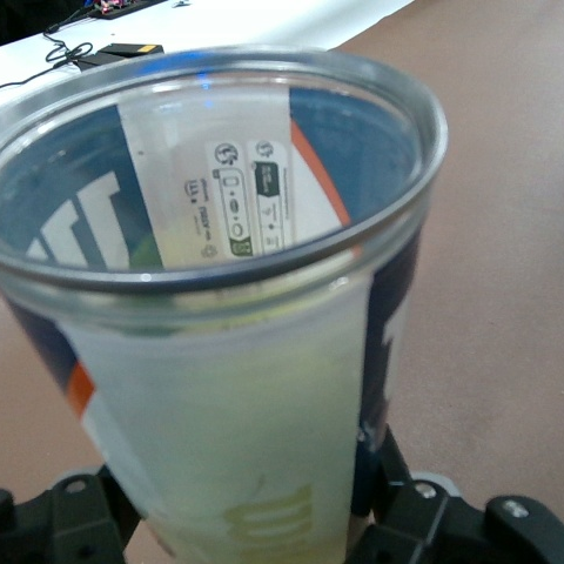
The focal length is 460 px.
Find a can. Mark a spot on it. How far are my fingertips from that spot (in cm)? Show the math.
Where the fingertips would meet: at (264, 459), depth ~ 16.4 cm
Can: at (230, 353), depth ~ 7.0 cm
Ahead = object depth - fingertip depth = 7.0 - 16.4 = -9.4 cm
Right of the fingertips ~ 0.1 cm
Down from the fingertips ~ -5.2 cm
Total distance = sqrt(ahead**2 + right**2 + down**2) = sqrt((-9.4)**2 + 0.1**2 + (-5.2)**2) = 10.7 cm
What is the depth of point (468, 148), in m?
0.470
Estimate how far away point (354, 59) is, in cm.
11.5
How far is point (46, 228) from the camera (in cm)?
12.0
